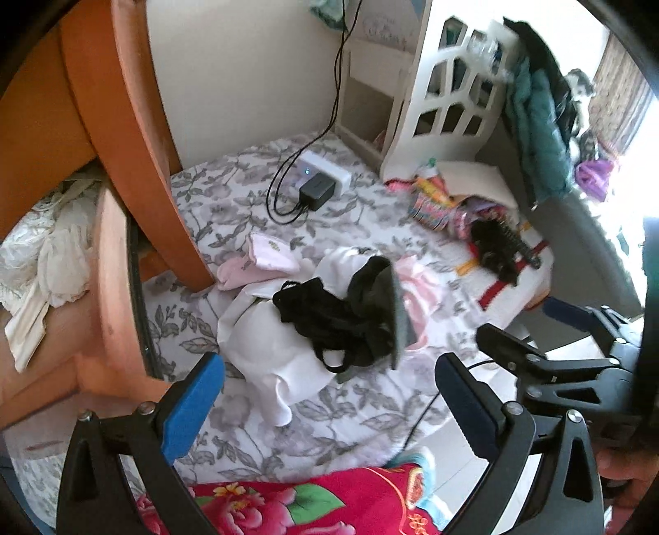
Depth check: which is nearer the camera, pixel (443, 386) or pixel (414, 373)? -> pixel (443, 386)
Less than 30 centimeters from the camera: is that where pixel (391, 89) is? Yes or no? -> no
In this picture, how far from the camera is pixel (186, 292)? [centimeters] -> roughly 35.3 centimeters
Next: pixel (436, 325) or pixel (336, 235), which is closer to the camera? -> pixel (436, 325)
please estimate depth for pixel (296, 323)
[centimeters] -> roughly 25.6 centimeters
